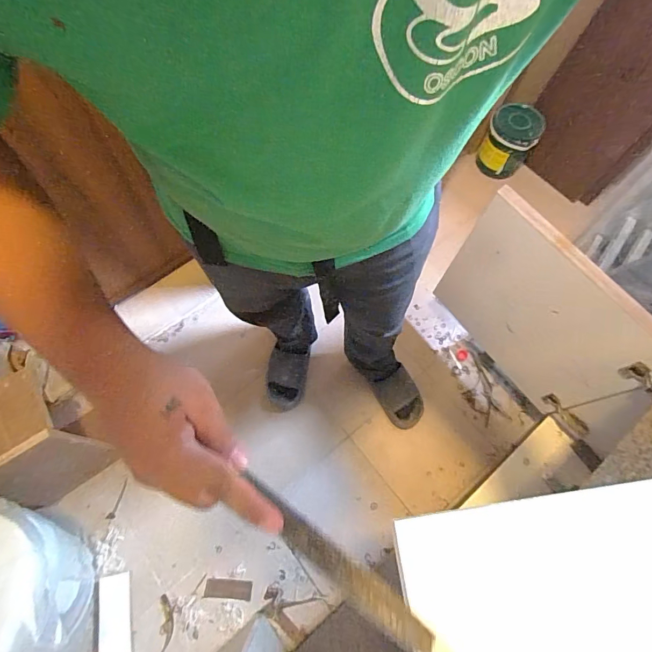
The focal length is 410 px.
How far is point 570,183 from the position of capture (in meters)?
1.466

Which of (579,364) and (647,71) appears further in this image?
(647,71)

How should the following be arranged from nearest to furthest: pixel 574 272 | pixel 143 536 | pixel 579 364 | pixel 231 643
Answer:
pixel 574 272 < pixel 579 364 < pixel 231 643 < pixel 143 536

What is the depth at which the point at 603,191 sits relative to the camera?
1.408 metres

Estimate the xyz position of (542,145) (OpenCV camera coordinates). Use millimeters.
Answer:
(805, -675, 1493)

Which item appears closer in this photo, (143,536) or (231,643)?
(231,643)

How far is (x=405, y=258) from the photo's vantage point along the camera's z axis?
23.86 inches

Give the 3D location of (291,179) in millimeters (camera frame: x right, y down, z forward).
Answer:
(-23, -98, 265)

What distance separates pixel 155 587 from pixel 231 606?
0.203 m

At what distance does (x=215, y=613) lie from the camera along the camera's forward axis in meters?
1.052

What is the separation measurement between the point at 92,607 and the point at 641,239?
5.941ft

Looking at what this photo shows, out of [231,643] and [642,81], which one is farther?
[642,81]

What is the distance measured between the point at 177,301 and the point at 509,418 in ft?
3.492

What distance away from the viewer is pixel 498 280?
3.076 ft

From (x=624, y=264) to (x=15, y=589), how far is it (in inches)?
65.52

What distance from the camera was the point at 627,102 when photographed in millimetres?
1300

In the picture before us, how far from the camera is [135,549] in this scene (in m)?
1.103

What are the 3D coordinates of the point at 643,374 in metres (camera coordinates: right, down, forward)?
(0.572, 0.086, 0.749)

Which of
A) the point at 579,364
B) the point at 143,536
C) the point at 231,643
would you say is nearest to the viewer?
the point at 579,364

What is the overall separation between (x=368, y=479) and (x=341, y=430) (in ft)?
0.496

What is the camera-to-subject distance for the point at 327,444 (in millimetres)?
1198

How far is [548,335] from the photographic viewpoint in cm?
90.9

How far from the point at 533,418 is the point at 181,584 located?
1055mm
